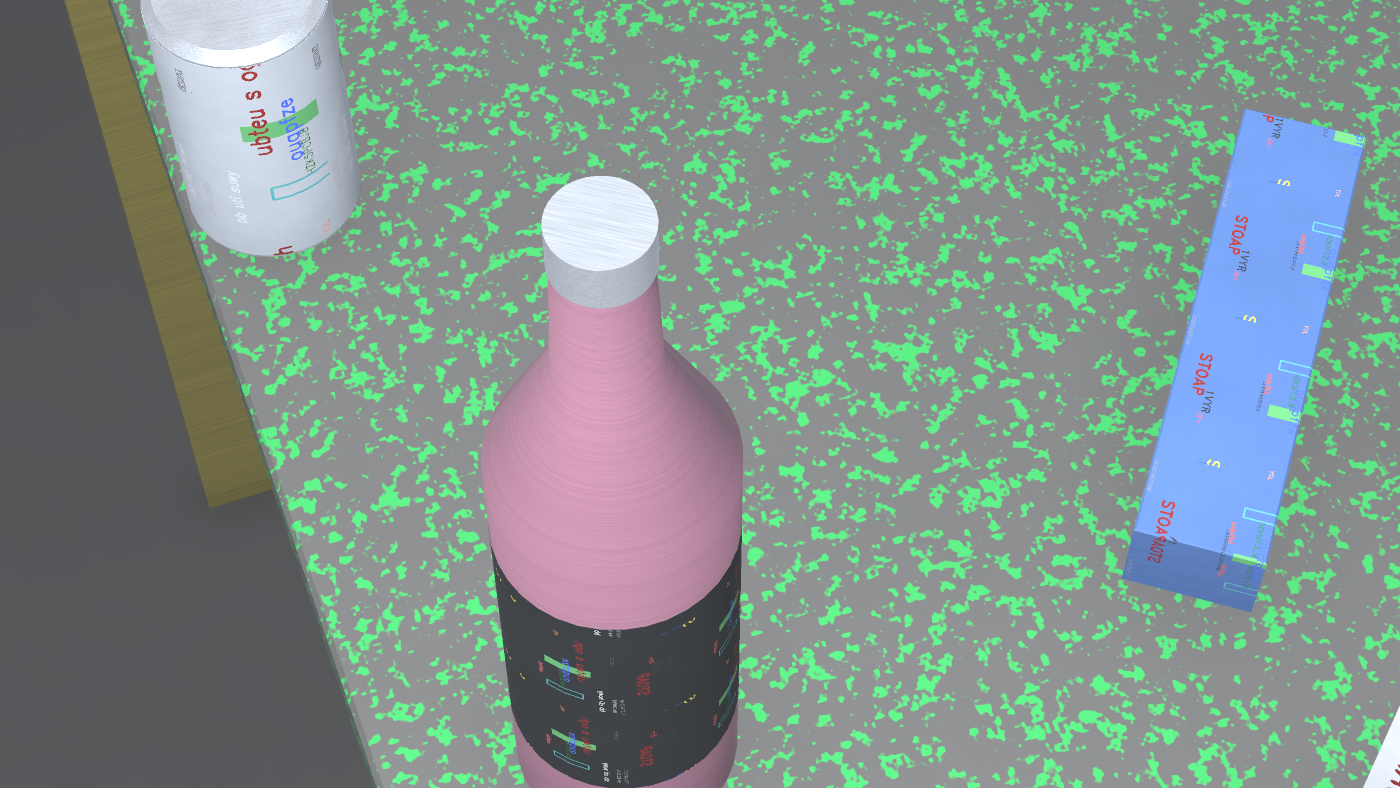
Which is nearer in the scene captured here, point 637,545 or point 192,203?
point 637,545

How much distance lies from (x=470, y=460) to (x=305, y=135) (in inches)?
5.17

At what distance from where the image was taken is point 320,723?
190.6 centimetres

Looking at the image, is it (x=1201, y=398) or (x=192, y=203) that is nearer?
(x=1201, y=398)

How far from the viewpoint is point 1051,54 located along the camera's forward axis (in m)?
1.165

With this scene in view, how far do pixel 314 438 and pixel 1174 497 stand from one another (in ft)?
1.018

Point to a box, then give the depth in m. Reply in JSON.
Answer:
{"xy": [1245, 362], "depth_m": 1.044}

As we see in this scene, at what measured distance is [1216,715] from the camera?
1009mm

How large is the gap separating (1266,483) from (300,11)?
1.225 feet

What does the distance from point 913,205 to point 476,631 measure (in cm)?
24.4

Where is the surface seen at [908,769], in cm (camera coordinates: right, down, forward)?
(7.1, 12.8, 99.9)

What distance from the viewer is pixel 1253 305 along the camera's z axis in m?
1.057

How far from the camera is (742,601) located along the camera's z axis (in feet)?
3.391

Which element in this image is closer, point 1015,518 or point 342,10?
point 1015,518

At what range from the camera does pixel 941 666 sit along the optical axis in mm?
1020

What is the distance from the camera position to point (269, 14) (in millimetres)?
1019

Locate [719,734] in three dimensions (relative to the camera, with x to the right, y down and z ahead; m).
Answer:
(0.006, 0.111, 0.956)

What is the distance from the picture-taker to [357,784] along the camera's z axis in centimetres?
188.2
